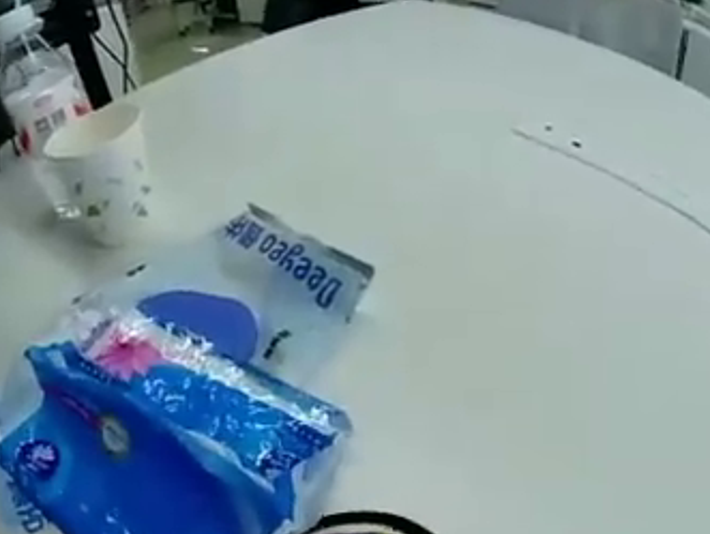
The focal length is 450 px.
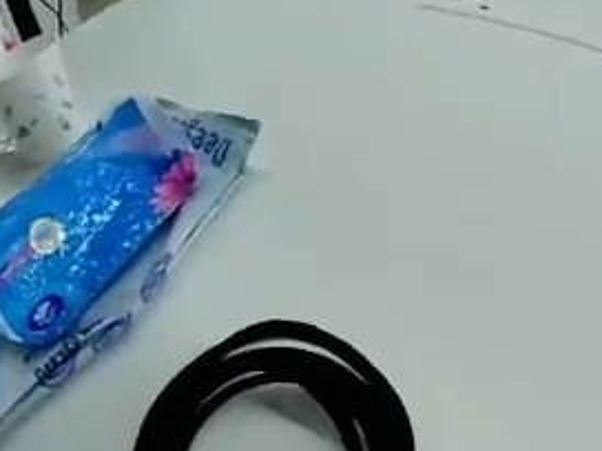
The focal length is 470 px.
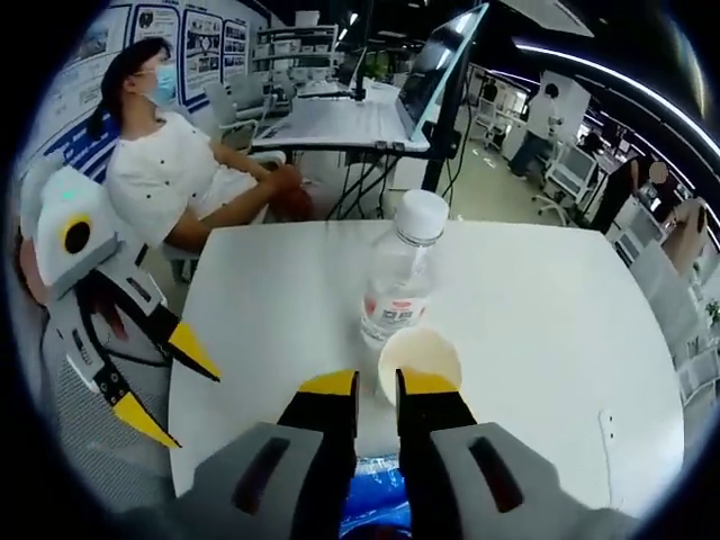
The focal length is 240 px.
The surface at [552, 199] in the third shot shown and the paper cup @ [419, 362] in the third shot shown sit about 343 cm from each other.
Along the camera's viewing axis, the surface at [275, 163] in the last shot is 84 cm out.
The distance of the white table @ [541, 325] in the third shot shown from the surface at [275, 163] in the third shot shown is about 98 cm.
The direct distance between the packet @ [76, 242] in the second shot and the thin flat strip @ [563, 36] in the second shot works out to 41 cm.
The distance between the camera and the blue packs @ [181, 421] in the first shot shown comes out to 15 cm.
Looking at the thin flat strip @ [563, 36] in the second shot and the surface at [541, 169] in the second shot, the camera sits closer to the surface at [541, 169] in the second shot.
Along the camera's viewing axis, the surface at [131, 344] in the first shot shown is 18 cm out.
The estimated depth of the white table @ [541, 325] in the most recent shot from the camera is 30 cm.
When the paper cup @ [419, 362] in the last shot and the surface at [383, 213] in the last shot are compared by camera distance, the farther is the surface at [383, 213] in the last shot.
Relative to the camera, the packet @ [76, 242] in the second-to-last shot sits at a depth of 22 cm.
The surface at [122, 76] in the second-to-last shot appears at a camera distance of 40 cm.
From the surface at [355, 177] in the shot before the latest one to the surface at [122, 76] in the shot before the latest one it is 27 cm.
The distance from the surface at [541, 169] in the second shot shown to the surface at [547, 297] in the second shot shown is 9 cm.
